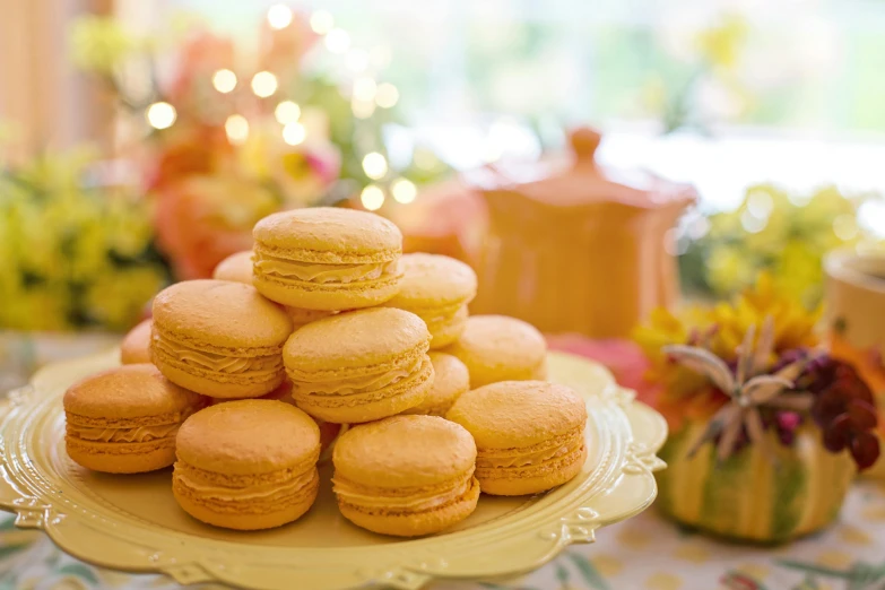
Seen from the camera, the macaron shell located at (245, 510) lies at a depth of forty-five centimetres.
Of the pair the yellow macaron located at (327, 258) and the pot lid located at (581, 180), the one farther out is the pot lid.
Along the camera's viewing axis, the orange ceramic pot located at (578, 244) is sixty-two centimetres out.
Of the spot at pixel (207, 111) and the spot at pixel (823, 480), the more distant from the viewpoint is the spot at pixel (207, 111).
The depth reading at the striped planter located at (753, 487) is fifty-five centimetres.
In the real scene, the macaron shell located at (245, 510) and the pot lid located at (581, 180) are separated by twenty-five centimetres, point to point.
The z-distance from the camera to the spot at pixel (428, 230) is sixty-nine centimetres.
